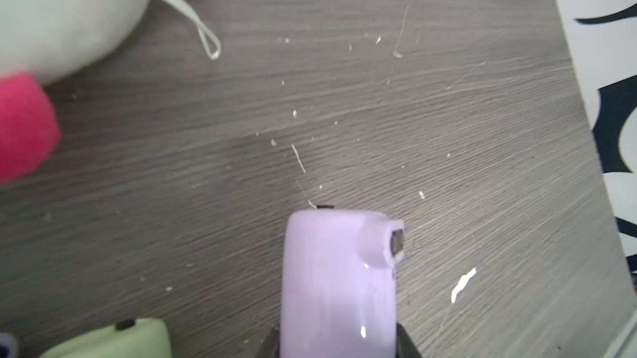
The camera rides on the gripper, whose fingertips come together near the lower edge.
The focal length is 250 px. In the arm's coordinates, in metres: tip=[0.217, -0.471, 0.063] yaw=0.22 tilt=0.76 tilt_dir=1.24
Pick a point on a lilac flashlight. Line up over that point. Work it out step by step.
Lilac flashlight: pixel (336, 312)
Where the gripper would land: (333, 338)
Error right in the picture ~ -0.014 m
Error up in the picture ~ 0.016 m
Picture right, in the arm's axes = (cos(yaw), sin(yaw)) = (cos(0.22), sin(0.22)) = (0.976, 0.218)
Picture up, in the arm's axes = (-sin(yaw), cos(yaw)) = (-0.218, 0.976)
Move = error right * picture right + error up * picture up = -0.014 * (0.976, 0.218) + 0.016 * (-0.218, 0.976) = (-0.017, 0.013) m
Target = tip + move = (0.217, -0.471) + (-0.017, 0.013) = (0.200, -0.458) m
Distance to move = sqrt((-0.017)**2 + 0.013**2) = 0.021 m
Lined up before moving (within 0.02 m)? 0.021 >= 0.02, so no
